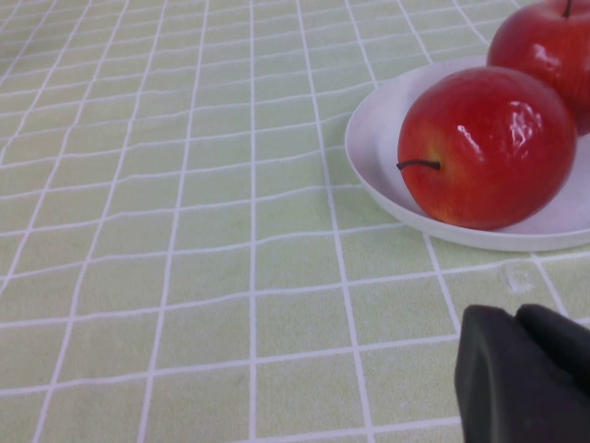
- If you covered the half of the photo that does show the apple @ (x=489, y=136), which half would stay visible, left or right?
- Left.
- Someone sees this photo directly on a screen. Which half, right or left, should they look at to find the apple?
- Right.
